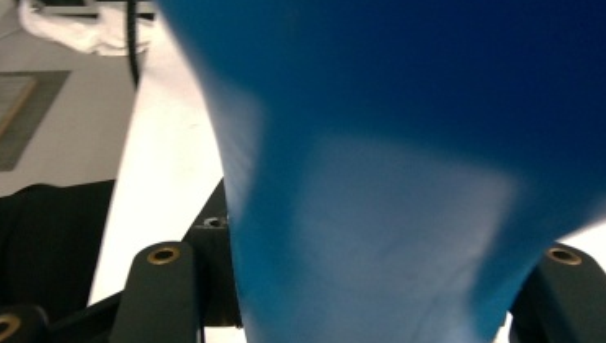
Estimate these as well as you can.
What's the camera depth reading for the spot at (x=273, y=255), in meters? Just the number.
0.063
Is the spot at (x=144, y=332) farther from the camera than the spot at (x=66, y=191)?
no
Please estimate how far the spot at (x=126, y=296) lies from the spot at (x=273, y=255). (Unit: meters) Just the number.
0.027
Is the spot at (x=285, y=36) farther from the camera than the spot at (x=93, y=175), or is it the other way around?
spot at (x=93, y=175)
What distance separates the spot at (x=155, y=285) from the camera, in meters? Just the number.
0.066
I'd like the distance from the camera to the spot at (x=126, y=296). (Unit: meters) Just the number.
0.063
